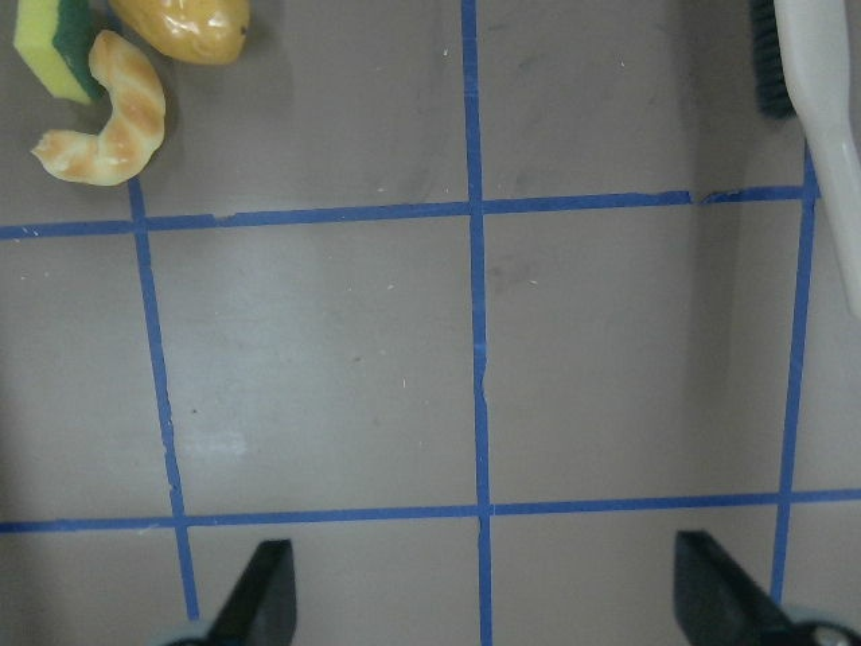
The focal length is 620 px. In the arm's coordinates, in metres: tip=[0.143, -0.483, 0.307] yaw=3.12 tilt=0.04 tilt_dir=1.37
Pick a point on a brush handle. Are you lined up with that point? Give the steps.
Brush handle: pixel (811, 26)
Going straight down, the gripper lands at: (455, 341)
Offset right in the picture ~ 0.218 m
Offset up in the picture ~ 0.199 m
Picture right, in the arm's axes = (cos(yaw), sin(yaw)) = (cos(3.12), sin(3.12)) = (-1.000, 0.022)
Picture up, in the arm's axes = (-sin(yaw), cos(yaw)) = (-0.022, -1.000)
Move = offset right * picture right + offset up * picture up = 0.218 * (-1.000, 0.022) + 0.199 * (-0.022, -1.000) = (-0.222, -0.194) m
Target = tip + move = (0.143, -0.483) + (-0.222, -0.194) = (-0.079, -0.677) m
Distance to move = sqrt((-0.222)**2 + (-0.194)**2) = 0.295 m
Lined up (within 0.02 m)? 0.295 >= 0.02, so no
